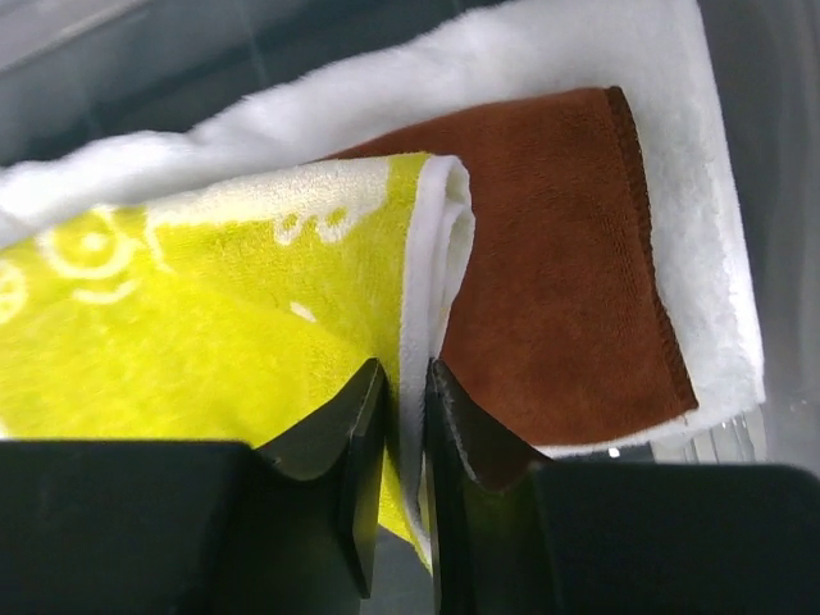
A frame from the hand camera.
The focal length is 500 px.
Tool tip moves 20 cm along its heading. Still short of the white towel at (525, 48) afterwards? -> No.
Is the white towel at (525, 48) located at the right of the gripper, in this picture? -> Yes.
